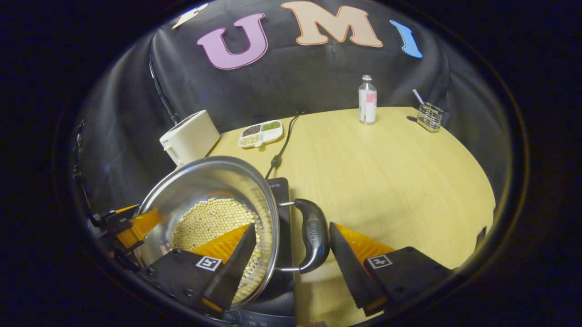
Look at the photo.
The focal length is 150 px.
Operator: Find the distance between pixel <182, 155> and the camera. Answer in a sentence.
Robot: I'd estimate 38.3 cm.
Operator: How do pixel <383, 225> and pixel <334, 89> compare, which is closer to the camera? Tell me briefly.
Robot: Pixel <383, 225>, I think.
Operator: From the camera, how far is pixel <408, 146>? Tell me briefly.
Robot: Roughly 32.4 cm from the viewpoint.
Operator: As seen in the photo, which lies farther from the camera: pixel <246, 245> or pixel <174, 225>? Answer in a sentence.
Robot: Pixel <174, 225> is farther.
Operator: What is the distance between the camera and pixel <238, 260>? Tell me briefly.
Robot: Roughly 8.4 cm.
